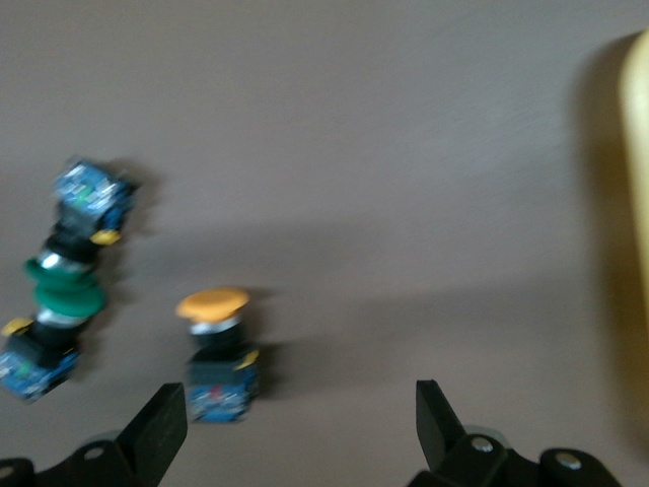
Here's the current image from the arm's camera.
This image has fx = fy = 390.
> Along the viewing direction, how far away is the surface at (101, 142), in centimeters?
Roughly 25.7 centimeters from the viewpoint.
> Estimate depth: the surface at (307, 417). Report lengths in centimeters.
Roughly 26.5 centimeters from the viewpoint.
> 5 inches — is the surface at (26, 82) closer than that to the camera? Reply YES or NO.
NO
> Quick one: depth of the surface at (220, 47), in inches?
Around 9.5 inches.
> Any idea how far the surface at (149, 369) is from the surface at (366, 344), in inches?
I get 6.0 inches.
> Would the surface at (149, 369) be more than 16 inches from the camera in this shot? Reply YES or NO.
NO
